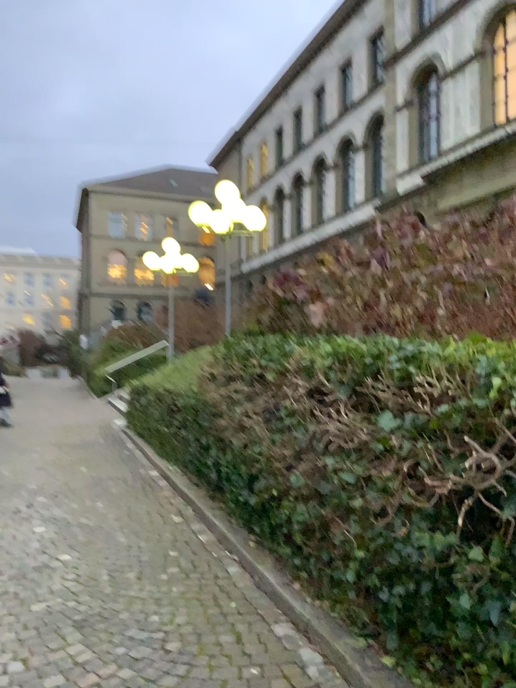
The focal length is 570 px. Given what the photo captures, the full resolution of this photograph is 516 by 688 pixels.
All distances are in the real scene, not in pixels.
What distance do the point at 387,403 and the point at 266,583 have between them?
5.32ft

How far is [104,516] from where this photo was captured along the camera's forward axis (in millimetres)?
4852

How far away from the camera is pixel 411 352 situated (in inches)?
107

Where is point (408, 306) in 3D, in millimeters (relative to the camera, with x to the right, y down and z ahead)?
(1047, -208, 3928)

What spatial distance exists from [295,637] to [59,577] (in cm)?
177

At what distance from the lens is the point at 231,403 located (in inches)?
189

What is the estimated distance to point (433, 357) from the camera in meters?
2.56

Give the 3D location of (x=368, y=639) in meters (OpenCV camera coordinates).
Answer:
(0.52, 1.42, 2.67)

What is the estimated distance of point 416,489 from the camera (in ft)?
8.22

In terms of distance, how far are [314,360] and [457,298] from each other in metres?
1.01

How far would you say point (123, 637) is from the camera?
2912 mm

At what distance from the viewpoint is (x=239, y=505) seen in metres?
4.28

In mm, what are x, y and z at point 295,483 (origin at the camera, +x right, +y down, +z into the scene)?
(223, 848, 3277)

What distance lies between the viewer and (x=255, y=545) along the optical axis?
404 cm

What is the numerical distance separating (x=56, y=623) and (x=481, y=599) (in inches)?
88.7

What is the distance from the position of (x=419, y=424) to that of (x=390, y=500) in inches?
15.1

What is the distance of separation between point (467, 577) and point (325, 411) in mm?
1264

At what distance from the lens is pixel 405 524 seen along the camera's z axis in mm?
2428
